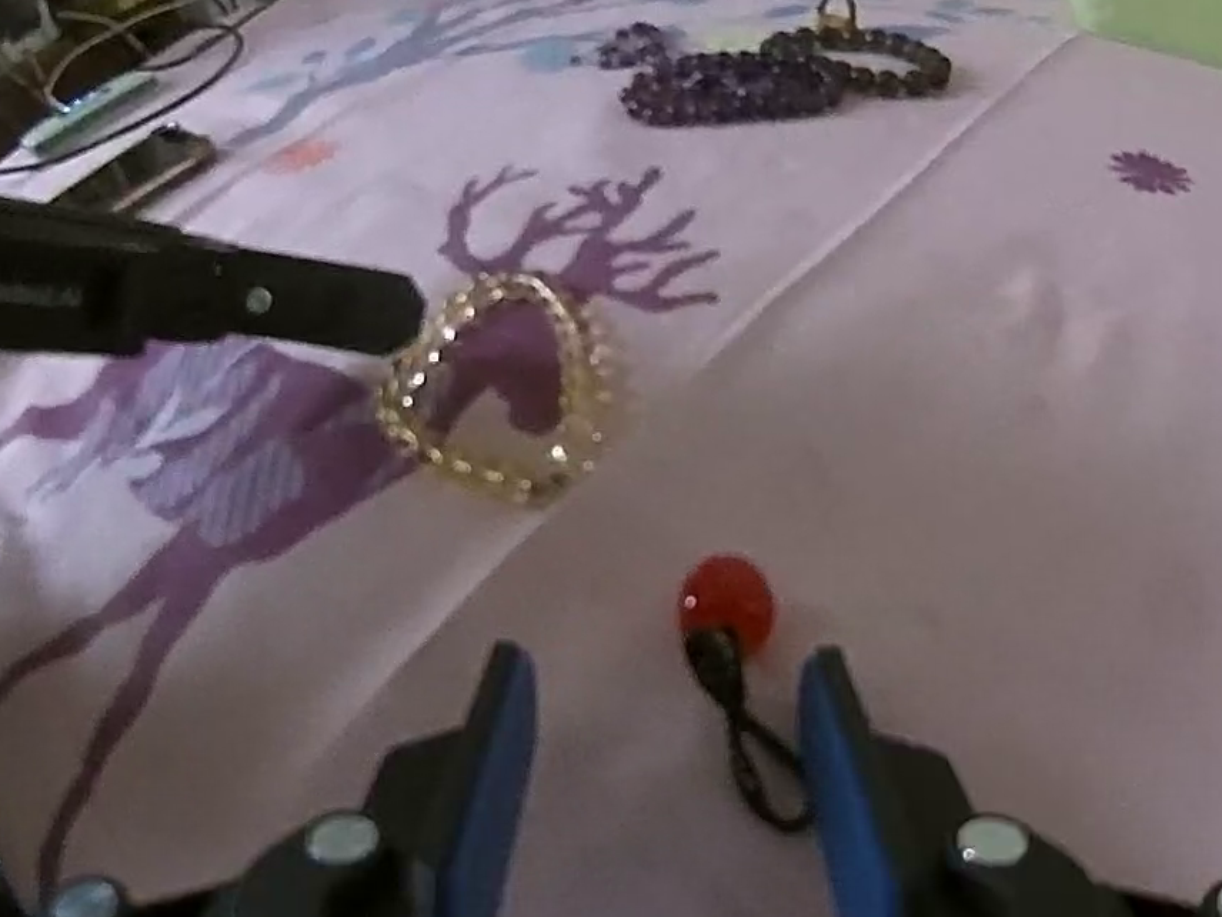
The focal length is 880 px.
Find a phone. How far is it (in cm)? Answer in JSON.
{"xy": [169, 156], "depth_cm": 33.3}
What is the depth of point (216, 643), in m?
0.154
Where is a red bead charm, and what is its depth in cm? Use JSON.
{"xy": [724, 593], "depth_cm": 13.2}
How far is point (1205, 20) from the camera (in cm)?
26.6
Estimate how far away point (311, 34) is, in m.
0.473
